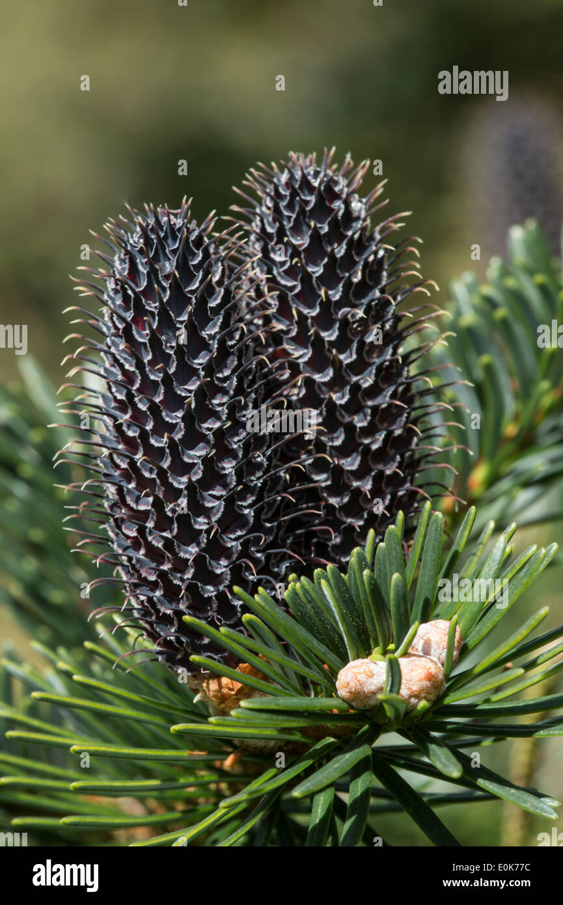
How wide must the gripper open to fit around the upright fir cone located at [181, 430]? Approximately 3.2 cm.
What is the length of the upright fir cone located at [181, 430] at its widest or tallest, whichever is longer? Approximately 7.5 cm.
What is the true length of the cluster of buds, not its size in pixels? Approximately 2.0 cm.
